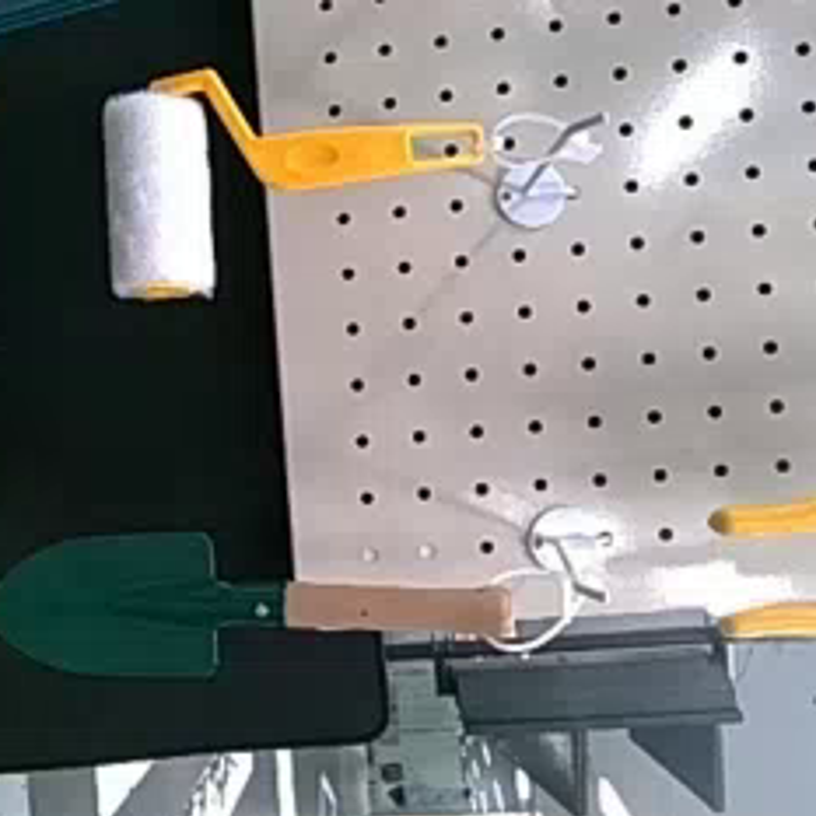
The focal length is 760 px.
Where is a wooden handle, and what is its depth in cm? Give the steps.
Pixel: (330, 607)
Edges: (288, 608), (509, 613)
Size in pixels = √((509 - 288)² + (613 - 608)²) = 221 px
Real size ≈ 8.5 cm
Distance from the camera = focal length · real size / size in pixels = 760 · 8.5 / 221 = 29.2 cm
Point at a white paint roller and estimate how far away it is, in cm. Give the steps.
Pixel: (159, 194)
Edges: (152, 91), (165, 298)
Size in pixels = √((165 - 152)² + (298 - 91)²) = 207 px
Real size ≈ 8.3 cm
Distance from the camera = focal length · real size / size in pixels = 760 · 8.3 / 207 = 30.5 cm
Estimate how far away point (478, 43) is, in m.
0.390
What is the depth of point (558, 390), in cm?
37.9
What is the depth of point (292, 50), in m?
0.402
